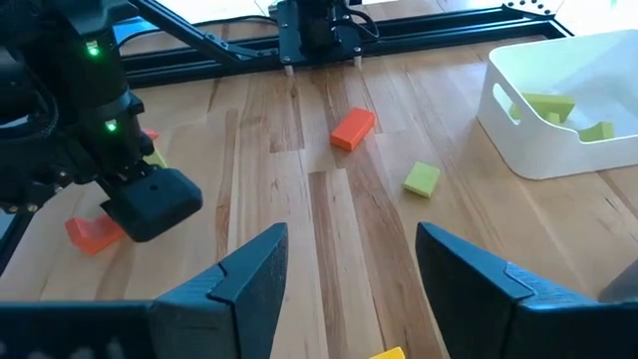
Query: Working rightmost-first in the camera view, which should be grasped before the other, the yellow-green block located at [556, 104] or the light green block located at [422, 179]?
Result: the yellow-green block
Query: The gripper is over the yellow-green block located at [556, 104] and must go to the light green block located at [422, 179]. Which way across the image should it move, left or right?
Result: left
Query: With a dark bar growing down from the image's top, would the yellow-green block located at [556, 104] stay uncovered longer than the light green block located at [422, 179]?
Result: no
